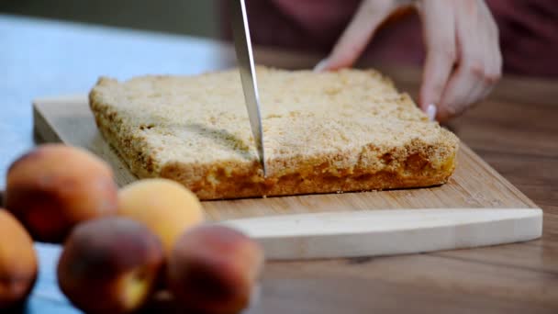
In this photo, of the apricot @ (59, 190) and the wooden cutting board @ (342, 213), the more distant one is the wooden cutting board.
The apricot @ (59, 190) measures 1.9 inches across.
